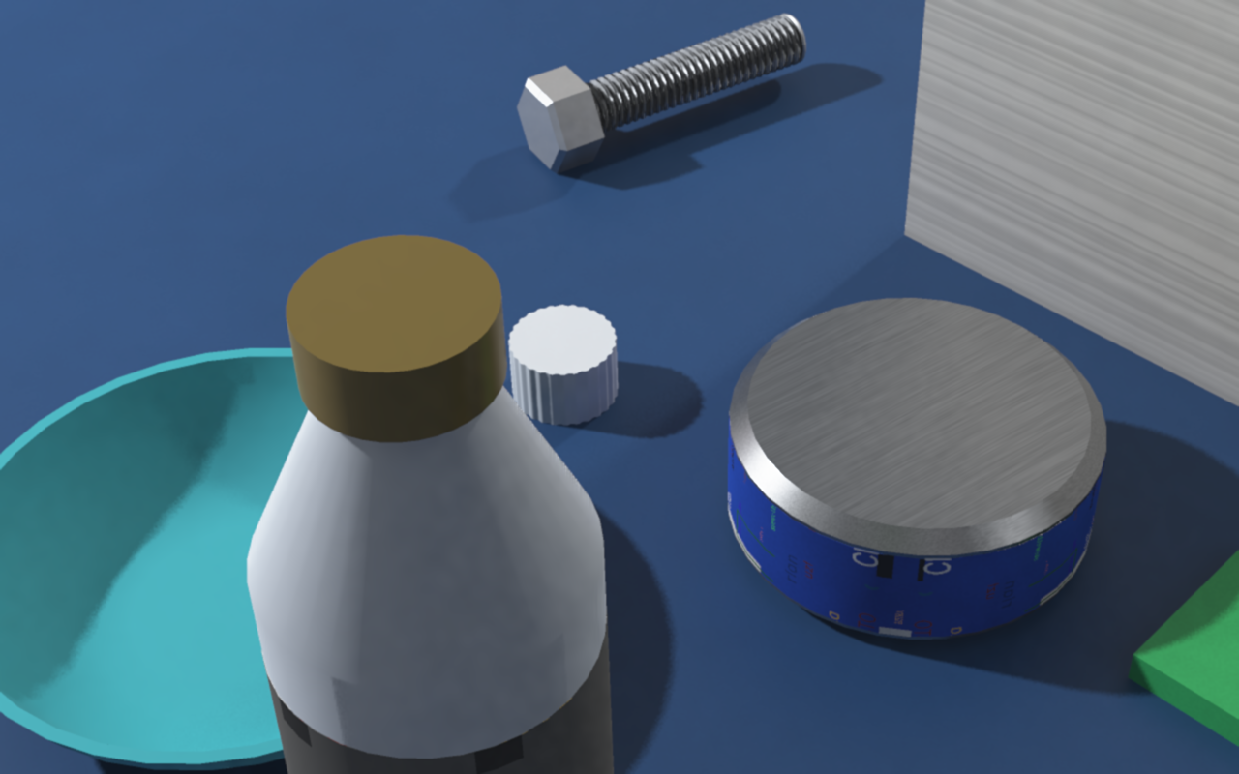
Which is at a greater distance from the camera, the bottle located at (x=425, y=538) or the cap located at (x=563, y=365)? The cap.
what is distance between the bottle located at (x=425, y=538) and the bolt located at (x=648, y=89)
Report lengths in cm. 32.0 centimetres.
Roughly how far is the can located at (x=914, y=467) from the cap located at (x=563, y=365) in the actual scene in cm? 9.9 centimetres.
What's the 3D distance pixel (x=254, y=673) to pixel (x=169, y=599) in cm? 3.2 centimetres.
